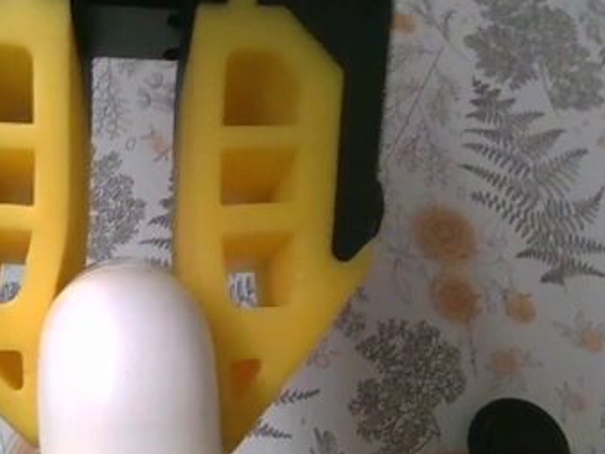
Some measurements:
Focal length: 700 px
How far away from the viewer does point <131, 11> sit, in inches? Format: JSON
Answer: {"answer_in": 4.9}
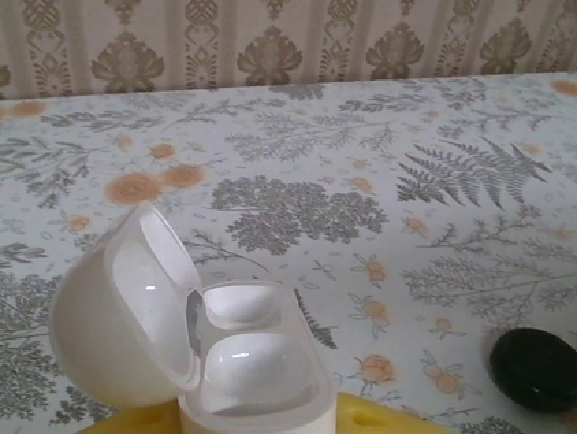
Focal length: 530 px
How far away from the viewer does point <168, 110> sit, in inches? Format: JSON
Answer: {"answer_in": 19.6}
